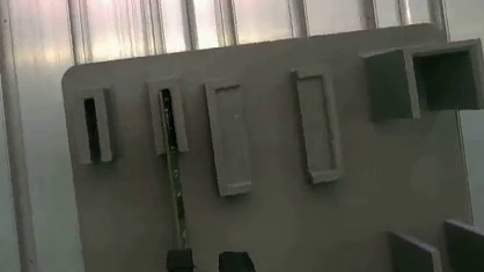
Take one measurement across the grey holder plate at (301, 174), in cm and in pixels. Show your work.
True size: about 20.8 cm
Opposite edges: (81, 231), (467, 186)
Size in the image = sqrt((467 - 81)^2 + (231 - 186)^2) = 389 px
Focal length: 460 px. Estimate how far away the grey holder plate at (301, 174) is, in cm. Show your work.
Depth = focal length * true size / size in the image = 460 * 20.8 / 389 = 24.6 cm
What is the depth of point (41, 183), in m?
0.242
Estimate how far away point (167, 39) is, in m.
0.248
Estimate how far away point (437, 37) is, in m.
0.251
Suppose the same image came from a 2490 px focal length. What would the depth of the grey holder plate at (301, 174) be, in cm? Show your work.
Depth = focal length * true size / size in the image = 2490 * 20.8 / 389 = 133.1 cm
